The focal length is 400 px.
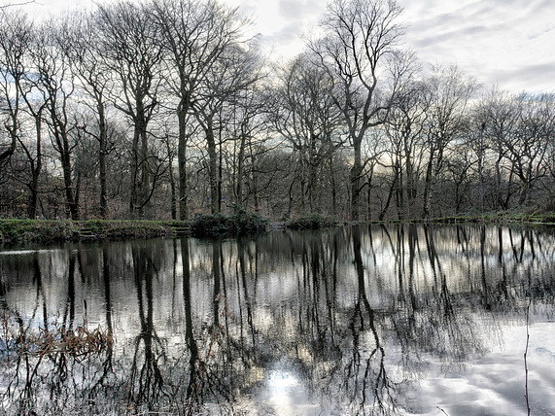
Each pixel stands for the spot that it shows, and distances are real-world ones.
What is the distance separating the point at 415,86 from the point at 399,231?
1527 centimetres

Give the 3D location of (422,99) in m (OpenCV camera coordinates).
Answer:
(12.75, -9.53, 35.21)

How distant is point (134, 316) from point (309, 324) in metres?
2.41

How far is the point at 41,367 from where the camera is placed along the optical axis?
12.6 feet

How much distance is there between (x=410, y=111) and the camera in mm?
37161

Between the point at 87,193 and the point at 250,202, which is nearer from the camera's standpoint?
the point at 87,193

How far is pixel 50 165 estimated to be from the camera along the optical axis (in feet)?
114

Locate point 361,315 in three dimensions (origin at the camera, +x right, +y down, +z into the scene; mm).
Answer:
(1068, 1371, 5125)

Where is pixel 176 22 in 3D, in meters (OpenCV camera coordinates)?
(-5.62, -10.31, 22.61)

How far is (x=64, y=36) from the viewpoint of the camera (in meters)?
23.2

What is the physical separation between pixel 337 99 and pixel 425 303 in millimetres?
26141

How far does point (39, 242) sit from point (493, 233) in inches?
831

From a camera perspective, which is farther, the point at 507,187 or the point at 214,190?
the point at 507,187

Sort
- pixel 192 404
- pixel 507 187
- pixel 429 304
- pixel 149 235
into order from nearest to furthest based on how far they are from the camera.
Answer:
pixel 192 404, pixel 429 304, pixel 149 235, pixel 507 187

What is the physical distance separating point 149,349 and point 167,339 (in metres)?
0.30

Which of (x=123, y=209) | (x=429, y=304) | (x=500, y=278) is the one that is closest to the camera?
(x=429, y=304)

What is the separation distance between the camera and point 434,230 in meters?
21.9

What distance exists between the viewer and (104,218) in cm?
2548

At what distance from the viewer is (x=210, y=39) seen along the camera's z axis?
23.4m

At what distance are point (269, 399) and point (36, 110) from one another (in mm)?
29038

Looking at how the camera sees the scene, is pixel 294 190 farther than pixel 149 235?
Yes

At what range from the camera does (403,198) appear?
46391 millimetres

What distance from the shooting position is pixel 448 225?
1064 inches
